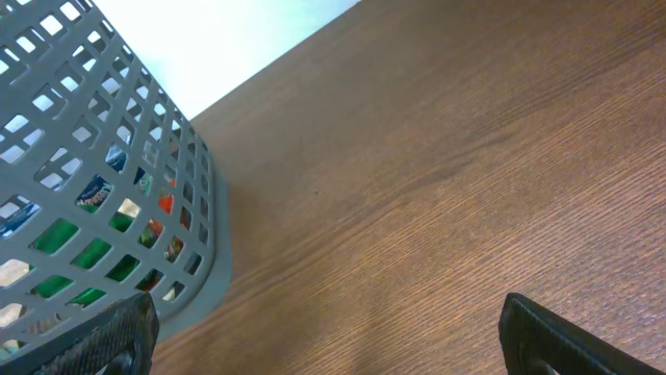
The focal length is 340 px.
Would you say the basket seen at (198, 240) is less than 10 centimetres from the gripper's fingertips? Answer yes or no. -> No.
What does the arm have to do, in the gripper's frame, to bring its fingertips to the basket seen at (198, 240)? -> Left 11.1 centimetres, down 8.6 centimetres, forward 16.4 centimetres.
